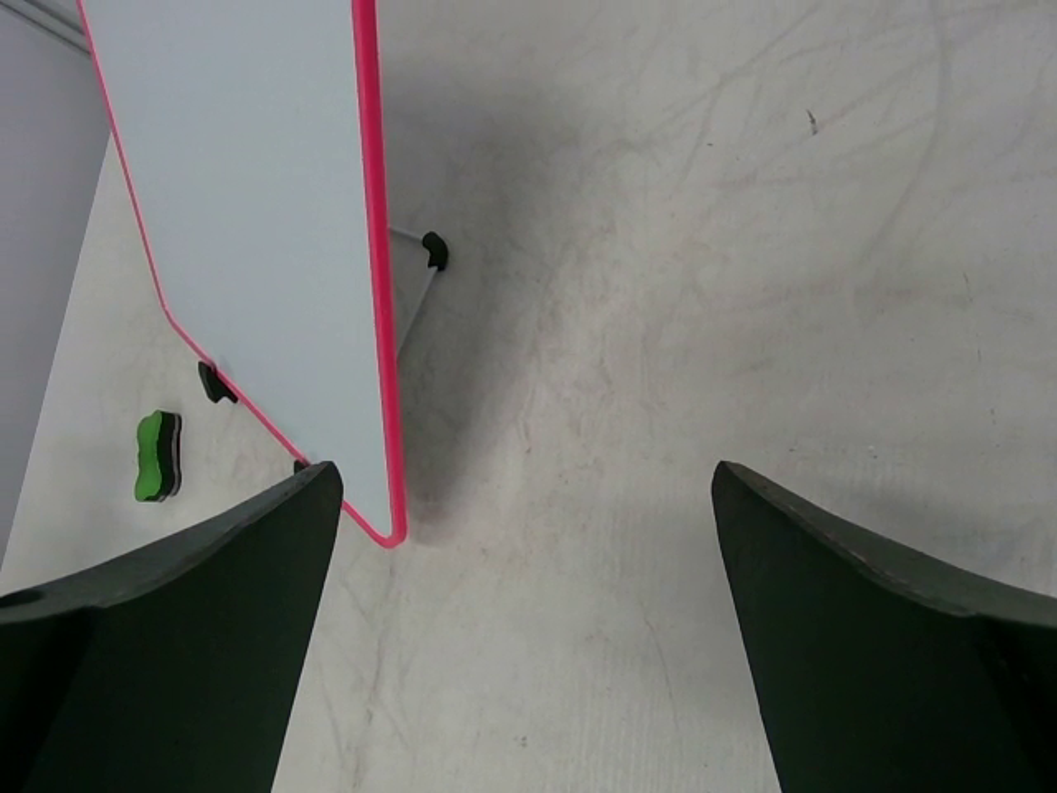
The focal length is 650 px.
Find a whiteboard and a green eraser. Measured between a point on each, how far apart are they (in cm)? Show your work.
Whiteboard: at (243, 103), depth ~ 28.0 cm
Green eraser: at (159, 430), depth ~ 52.3 cm
Gap across the image ~ 23.4 cm
Depth gap = 52.3 - 28.0 = 24.3 cm
Total distance = sqrt(gap across the image**2 + depth gap**2) = sqrt(23.4**2 + 24.3**2) = 33.7 cm
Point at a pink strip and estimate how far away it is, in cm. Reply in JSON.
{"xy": [380, 255], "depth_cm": 23.8}
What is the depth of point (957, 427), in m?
0.229
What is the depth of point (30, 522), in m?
0.677
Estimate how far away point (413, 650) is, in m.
0.351
